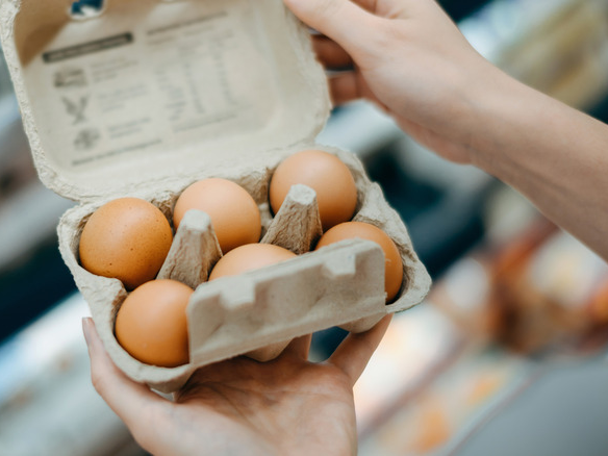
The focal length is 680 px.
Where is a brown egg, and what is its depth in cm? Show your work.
Pixel: (126, 242)
Edges: (79, 256), (171, 227)
Size in the image = sqrt((171 - 79)^2 + (256 - 227)^2) = 96 px
Actual size ≈ 4.4 cm
Distance = focal length * actual size / size in the image = 680 * 4.4 / 96 = 31.2 cm
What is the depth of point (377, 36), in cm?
35.4
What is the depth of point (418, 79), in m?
0.354
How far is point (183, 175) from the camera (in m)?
0.352
